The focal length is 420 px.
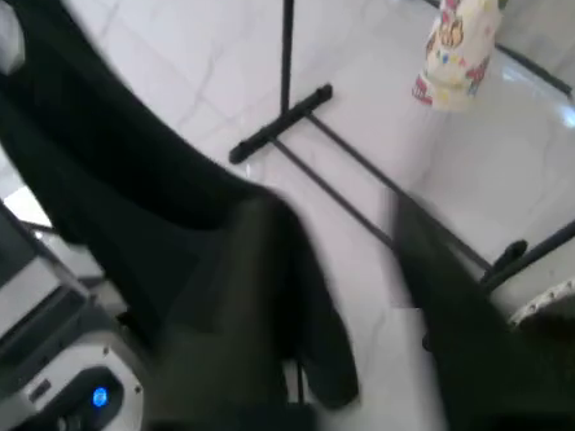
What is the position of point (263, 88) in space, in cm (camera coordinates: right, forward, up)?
(-7.7, 132.6, 40.2)

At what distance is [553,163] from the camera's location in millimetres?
1231

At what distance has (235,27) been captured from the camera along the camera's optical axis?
1.44 meters

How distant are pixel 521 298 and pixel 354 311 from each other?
1.431ft

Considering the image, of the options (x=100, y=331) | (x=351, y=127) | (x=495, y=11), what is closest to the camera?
(x=495, y=11)

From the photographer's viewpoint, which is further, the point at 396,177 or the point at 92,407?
the point at 396,177

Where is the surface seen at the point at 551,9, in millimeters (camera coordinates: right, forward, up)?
(806, 1247, 631)

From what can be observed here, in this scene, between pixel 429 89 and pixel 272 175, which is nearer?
pixel 429 89

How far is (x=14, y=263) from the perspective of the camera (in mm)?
524

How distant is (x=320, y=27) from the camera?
4.755 ft

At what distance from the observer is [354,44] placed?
1422 mm

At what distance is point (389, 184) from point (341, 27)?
636 mm

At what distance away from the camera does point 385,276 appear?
107.3 cm

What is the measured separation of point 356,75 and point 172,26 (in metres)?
0.65

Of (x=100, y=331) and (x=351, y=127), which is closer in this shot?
(x=100, y=331)

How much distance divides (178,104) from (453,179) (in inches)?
33.71

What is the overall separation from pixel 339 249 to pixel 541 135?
2.485 feet

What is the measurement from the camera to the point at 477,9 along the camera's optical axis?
441mm

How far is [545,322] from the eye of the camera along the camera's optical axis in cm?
89.2

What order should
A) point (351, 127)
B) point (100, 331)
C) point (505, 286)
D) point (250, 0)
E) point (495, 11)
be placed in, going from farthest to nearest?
1. point (250, 0)
2. point (351, 127)
3. point (505, 286)
4. point (100, 331)
5. point (495, 11)

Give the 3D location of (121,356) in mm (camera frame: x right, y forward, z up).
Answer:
(-196, 494, -166)

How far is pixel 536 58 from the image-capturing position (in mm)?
1356

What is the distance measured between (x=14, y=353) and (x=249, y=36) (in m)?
1.22
